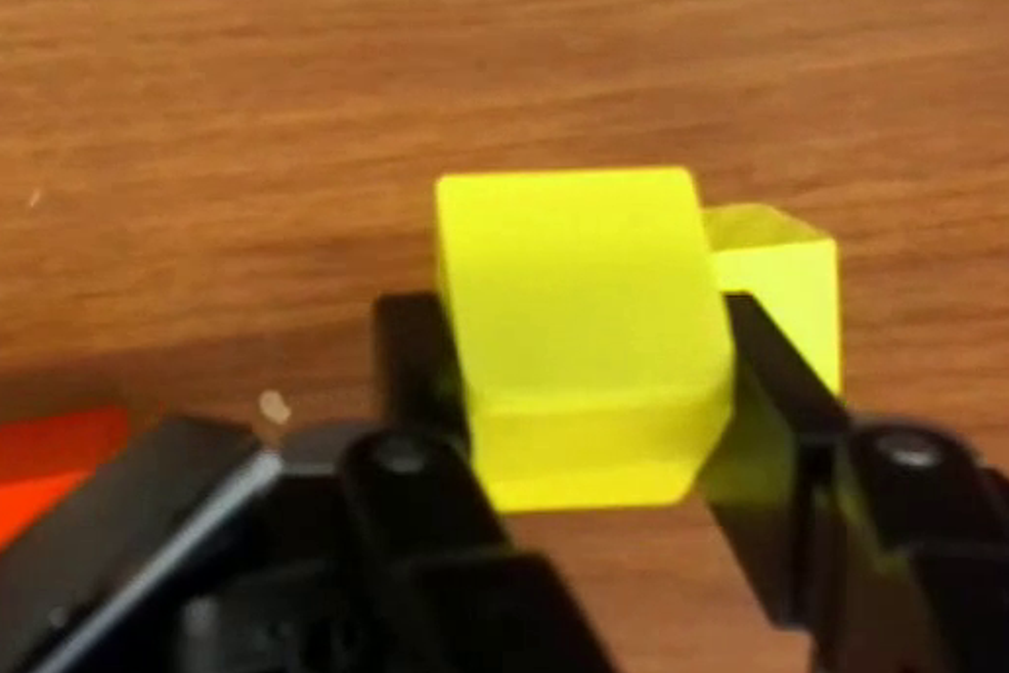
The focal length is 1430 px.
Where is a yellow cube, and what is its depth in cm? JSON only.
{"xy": [575, 251], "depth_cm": 16.1}
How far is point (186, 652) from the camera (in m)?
0.113
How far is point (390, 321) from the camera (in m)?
0.157
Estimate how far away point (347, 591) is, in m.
0.119
